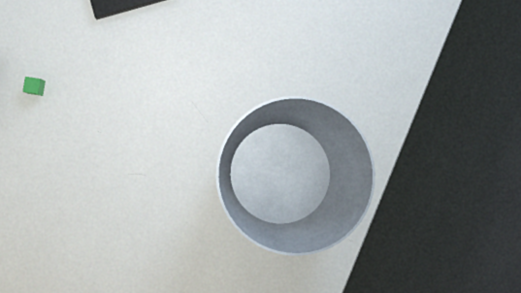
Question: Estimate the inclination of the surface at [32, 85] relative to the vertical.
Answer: roughly 90 deg

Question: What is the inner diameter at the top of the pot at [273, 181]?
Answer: roughly 15.1 centimeters

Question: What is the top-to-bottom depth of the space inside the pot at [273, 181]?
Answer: roughly 12.8 centimeters

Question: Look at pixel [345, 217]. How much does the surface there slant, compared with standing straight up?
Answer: roughly 4 deg

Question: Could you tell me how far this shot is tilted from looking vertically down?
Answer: roughly 5 deg

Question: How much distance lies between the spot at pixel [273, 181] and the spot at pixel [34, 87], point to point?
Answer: roughly 31.0 centimeters

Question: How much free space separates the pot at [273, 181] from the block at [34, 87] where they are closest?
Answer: roughly 23.8 centimeters

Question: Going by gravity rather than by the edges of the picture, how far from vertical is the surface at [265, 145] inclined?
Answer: roughly 90 deg

